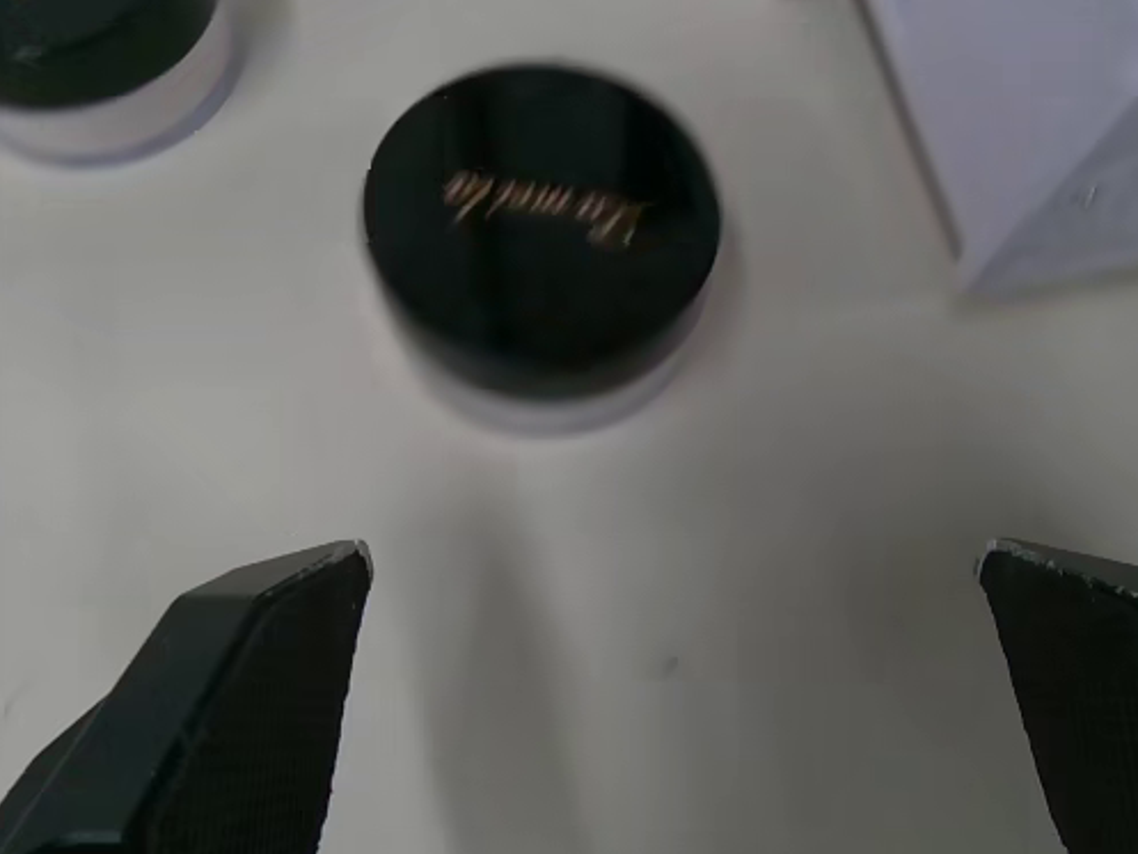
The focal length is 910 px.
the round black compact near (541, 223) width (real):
2.0 inches.
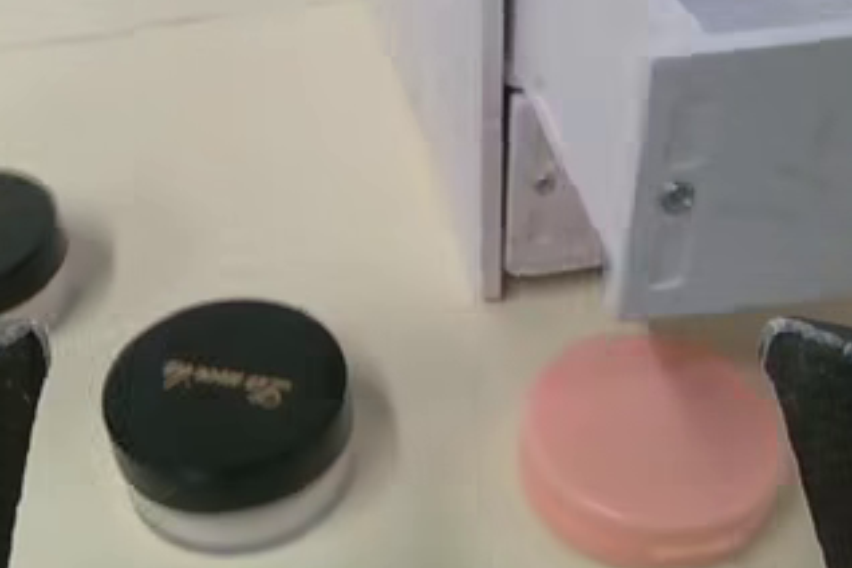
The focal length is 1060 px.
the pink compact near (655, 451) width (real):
2.0 inches.
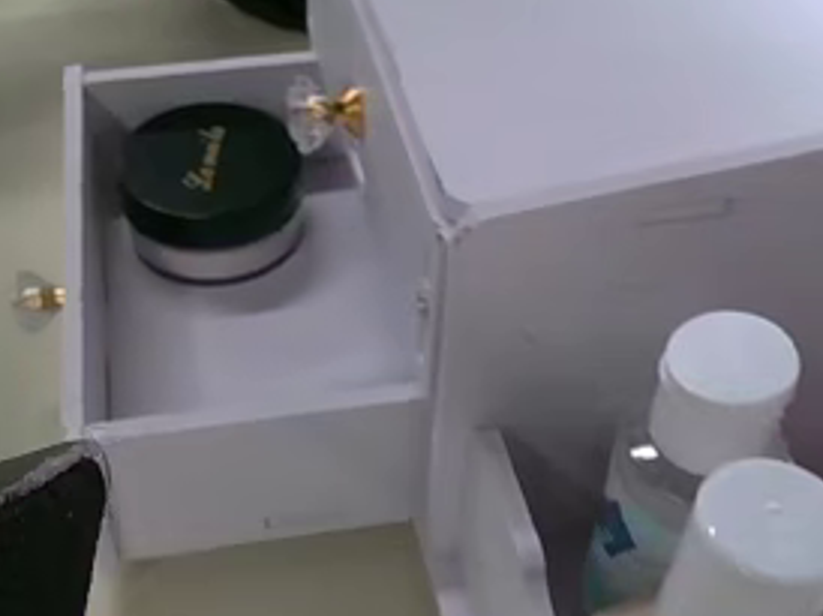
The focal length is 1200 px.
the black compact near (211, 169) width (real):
2.0 inches.
